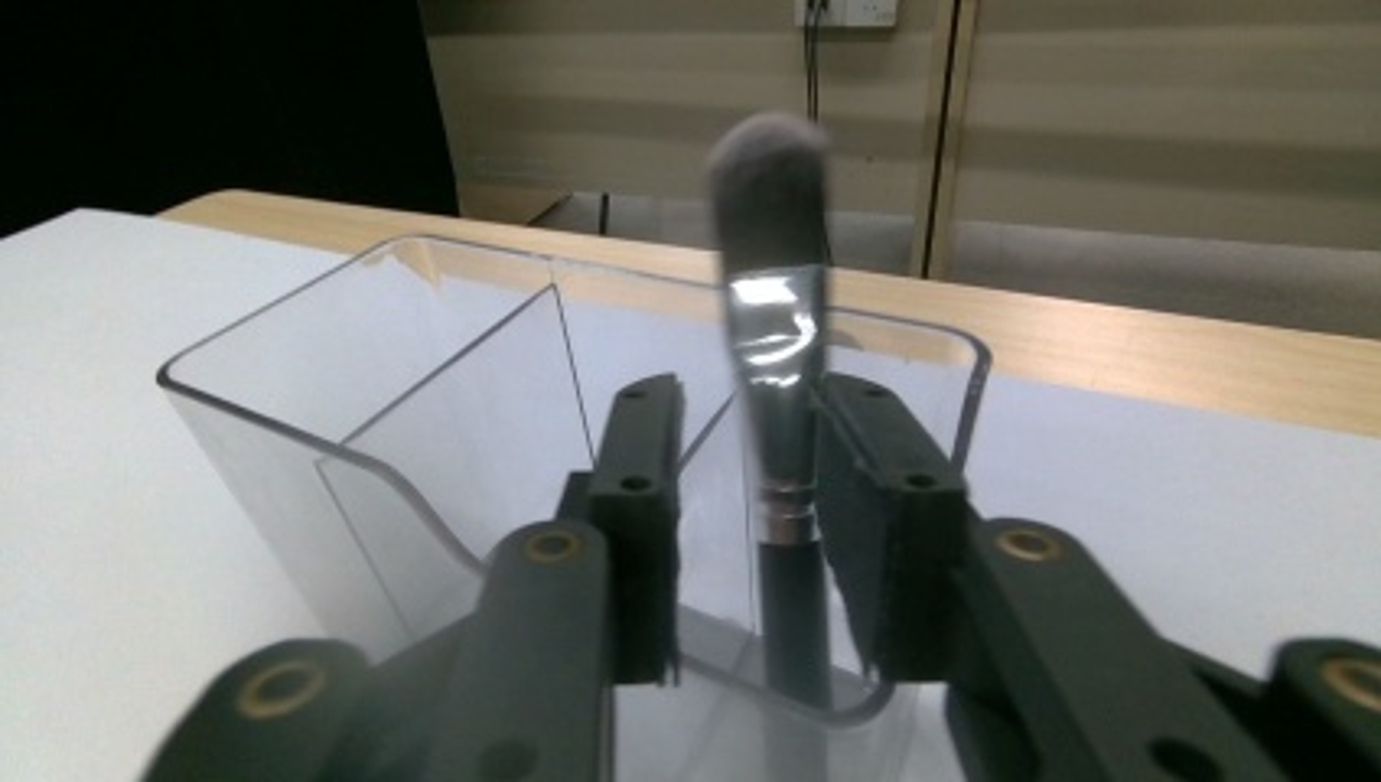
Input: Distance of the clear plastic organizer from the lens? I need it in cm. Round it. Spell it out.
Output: twelve centimetres
